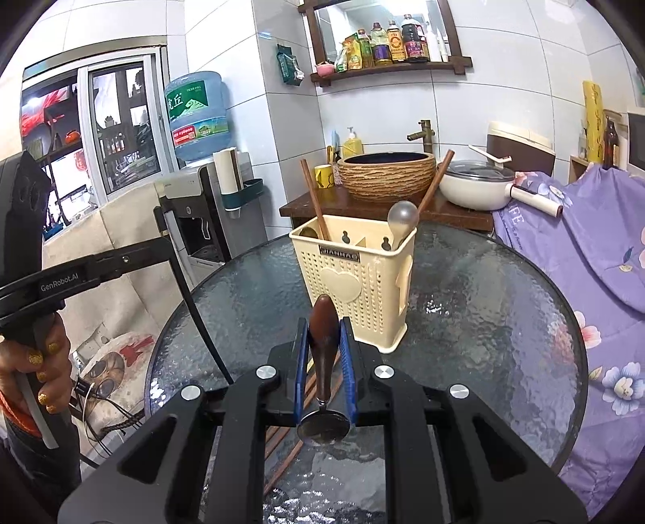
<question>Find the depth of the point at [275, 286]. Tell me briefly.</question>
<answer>0.492 m, roughly.</answer>
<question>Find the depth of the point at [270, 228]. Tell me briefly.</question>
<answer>1.151 m, roughly.</answer>
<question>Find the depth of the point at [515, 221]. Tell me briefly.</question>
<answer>0.567 m, roughly.</answer>
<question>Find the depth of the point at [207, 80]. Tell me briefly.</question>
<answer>0.714 m, roughly.</answer>
